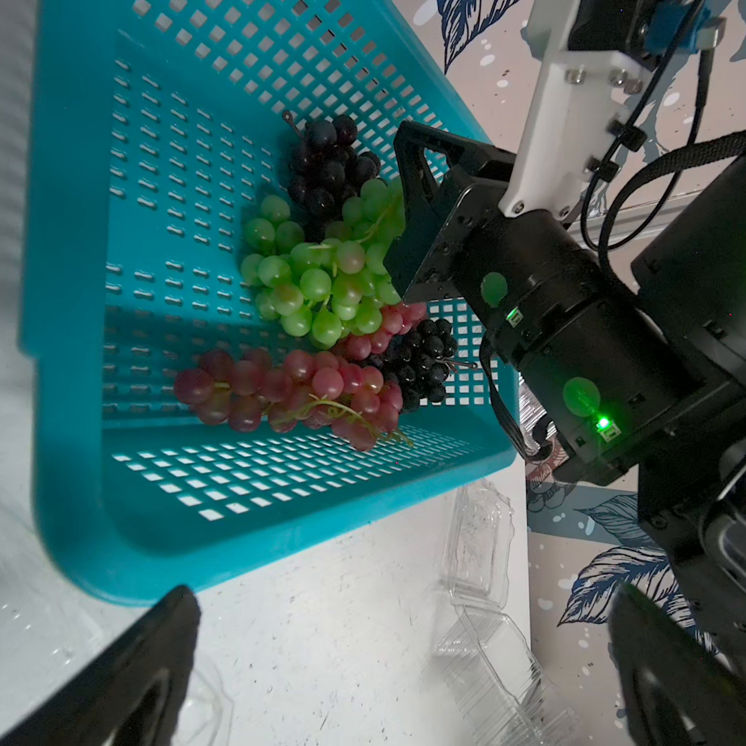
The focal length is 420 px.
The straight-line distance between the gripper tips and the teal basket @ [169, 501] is 96 mm.
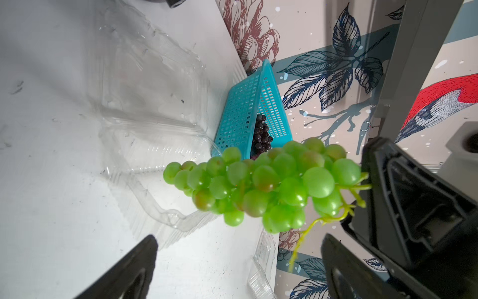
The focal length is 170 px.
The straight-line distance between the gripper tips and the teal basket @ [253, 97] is 287 mm.
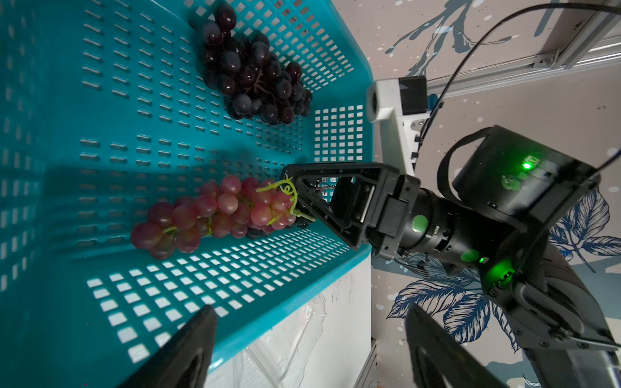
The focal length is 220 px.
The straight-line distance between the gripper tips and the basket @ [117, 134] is 176 mm.
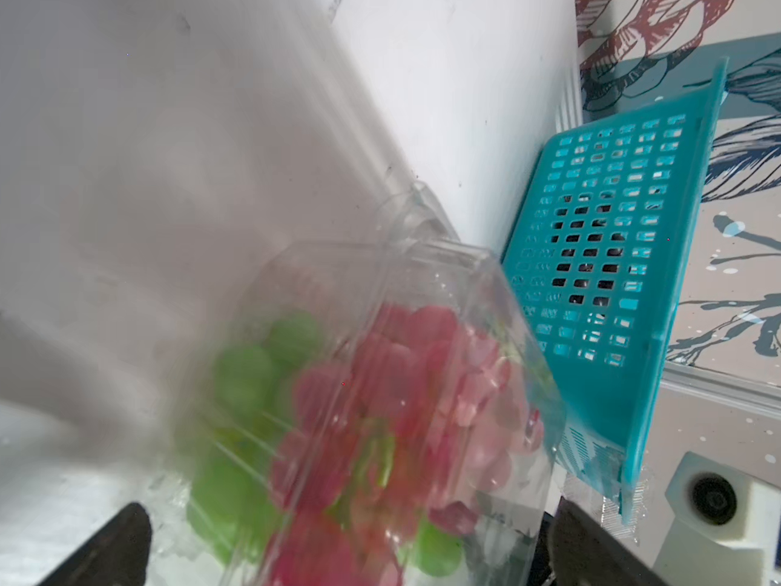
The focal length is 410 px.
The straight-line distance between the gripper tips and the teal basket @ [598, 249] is 233 mm.
